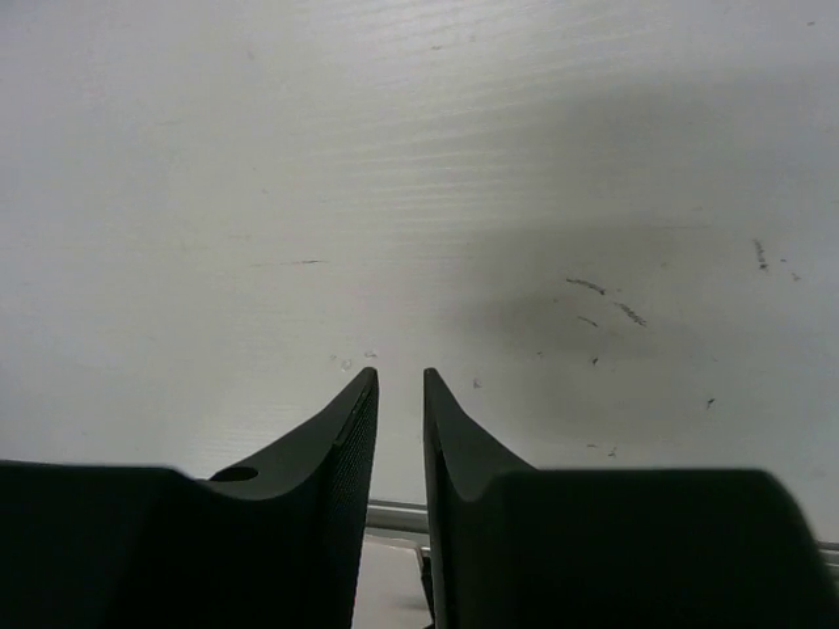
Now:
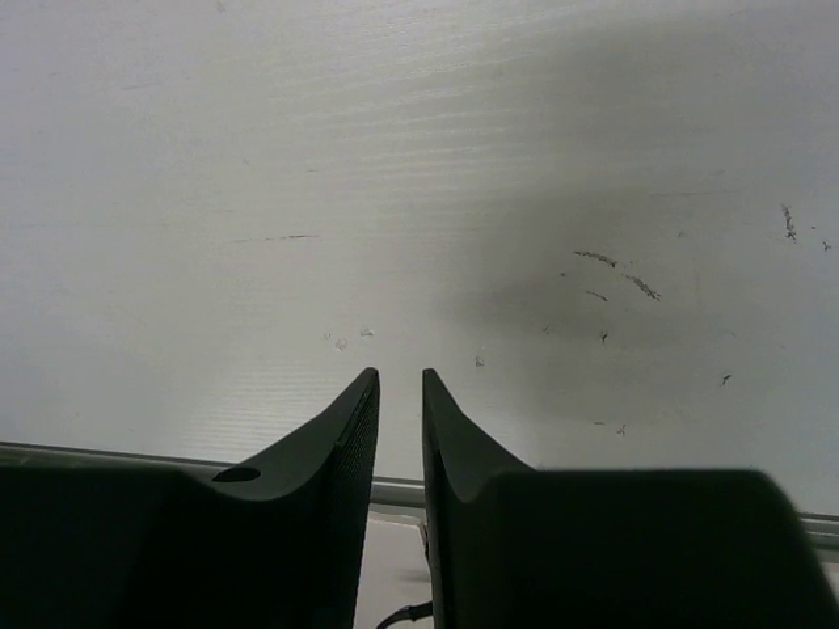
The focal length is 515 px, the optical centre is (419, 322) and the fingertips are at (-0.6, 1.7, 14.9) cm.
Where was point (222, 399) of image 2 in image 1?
[226, 419]
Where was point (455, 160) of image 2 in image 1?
[458, 194]
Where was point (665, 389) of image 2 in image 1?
[653, 412]
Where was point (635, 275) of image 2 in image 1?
[622, 302]
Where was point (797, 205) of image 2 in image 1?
[767, 241]
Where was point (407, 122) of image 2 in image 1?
[414, 159]
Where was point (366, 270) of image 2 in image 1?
[372, 294]
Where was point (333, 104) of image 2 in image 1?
[346, 142]
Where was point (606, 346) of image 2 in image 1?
[596, 370]
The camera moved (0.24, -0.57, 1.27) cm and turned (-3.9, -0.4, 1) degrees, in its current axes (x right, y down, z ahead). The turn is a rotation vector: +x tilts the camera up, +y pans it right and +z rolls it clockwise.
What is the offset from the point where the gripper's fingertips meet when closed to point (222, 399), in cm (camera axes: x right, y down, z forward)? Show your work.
Match in image 1: (226, 419)
Lens distortion: small
With the camera's turn undone = (226, 419) rotated by (3.9, 0.4, -1) degrees = (234, 386)
Disparity in y = 386 - 399 = -13 px
Pixels from centre = 386 - 322 = 64 px
Depth = (focal length * move down - pixels from centre * move ahead) / disparity = (515 * (-0.57) - 64 * 1.27) / (-13) = (-293.55 - 81.28) / (-13) = -374.83 / (-13) = 28.8 cm
Right of the camera = (x - centre x) * depth / focal length = (222 - 419) * 28.8 / 515 = -11.0 cm
Down from the camera = (y - centre y) * depth / focal length = (399 - 322) * 28.8 / 515 = 4.3 cm
Offset = (right, down, depth) - fingertips = (-11.0, 4.3, 28.8) - (-0.6, 1.7, 14.9) = (-10.4, 2.6, 13.9) cm
Would the fingertips close on that exact spot? no
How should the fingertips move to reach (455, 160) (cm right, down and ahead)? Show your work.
Match in image 1: (458, 194)
Lens distortion: small
With the camera's turn undone = (458, 194) rotated by (3.9, 0.4, -1) degrees = (460, 155)
Disparity in x = 460 - 455 = 5 px, too small to triangulate
Depth by eye ≈ 16.9 cm
Right of the camera = (x - centre x) * depth / focal length = (455 - 419) * 16.9 / 515 = 1.2 cm
Down from the camera = (y - centre y) * depth / focal length = (160 - 322) * 16.9 / 515 = -5.3 cm
Offset = (right, down, depth) - fingertips = (1.2, -5.3, 16.9) - (-0.6, 1.7, 14.9) = (1.8, -7.0, 2.0) cm
Would the fingertips close on that exact spot? no
